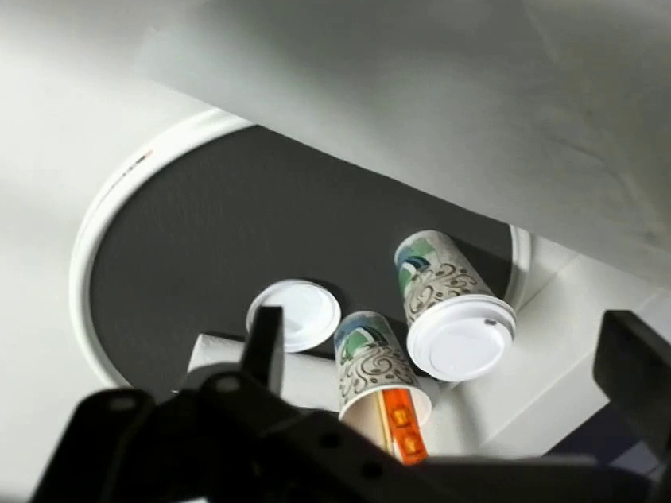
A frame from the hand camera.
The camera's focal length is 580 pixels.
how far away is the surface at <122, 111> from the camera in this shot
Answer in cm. 45.2 centimeters
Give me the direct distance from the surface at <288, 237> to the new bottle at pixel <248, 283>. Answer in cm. New bottle not visible
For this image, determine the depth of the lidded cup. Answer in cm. 47.1 centimeters
